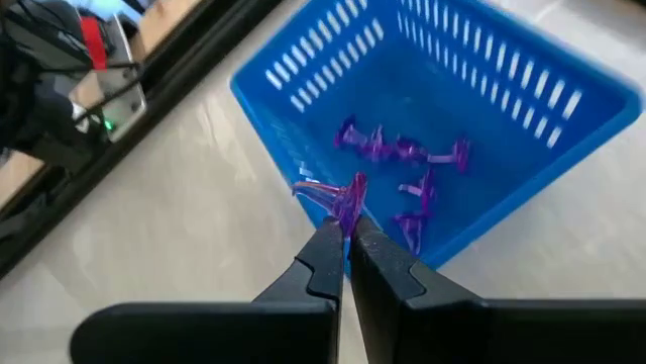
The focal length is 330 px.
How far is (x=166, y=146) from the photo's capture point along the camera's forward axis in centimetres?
30.4

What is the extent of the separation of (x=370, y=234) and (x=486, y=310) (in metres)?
0.055

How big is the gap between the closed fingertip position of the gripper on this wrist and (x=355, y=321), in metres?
0.087

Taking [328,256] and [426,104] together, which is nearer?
[328,256]

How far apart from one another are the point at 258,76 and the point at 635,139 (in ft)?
0.620

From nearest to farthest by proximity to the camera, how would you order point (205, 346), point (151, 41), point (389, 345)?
point (205, 346) → point (389, 345) → point (151, 41)

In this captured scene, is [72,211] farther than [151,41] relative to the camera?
No

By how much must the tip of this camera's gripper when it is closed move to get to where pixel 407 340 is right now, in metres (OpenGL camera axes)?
(0.005, -0.010, 0.050)

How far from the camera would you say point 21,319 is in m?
0.325

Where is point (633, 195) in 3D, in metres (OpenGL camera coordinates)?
(0.134, -0.006, -0.139)

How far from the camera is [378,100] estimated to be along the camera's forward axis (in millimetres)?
206

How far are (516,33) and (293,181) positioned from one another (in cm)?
10.8

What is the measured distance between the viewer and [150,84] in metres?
0.318

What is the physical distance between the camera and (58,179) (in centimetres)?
34.0

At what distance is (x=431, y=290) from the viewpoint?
6.3 centimetres

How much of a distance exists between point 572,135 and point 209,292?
22.4 centimetres

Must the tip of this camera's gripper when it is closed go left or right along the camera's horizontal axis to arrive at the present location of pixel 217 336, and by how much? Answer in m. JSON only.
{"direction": "left", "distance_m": 0.021}

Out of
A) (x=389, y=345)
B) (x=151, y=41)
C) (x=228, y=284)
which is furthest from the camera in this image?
(x=151, y=41)

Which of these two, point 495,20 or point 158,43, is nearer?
point 495,20

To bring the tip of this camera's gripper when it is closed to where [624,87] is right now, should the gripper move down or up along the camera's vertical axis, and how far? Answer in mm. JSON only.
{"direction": "up", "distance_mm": 48}

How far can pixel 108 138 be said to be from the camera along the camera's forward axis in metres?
0.315

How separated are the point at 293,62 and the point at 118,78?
0.234m

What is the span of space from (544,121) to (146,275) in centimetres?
28.5

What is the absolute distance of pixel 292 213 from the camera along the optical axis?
0.216 meters

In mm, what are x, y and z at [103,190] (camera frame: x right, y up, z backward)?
(-220, -10, -331)

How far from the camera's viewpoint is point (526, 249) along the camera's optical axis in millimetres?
151

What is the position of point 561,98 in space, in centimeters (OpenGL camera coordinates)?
(9.3, 3.2, -12.5)
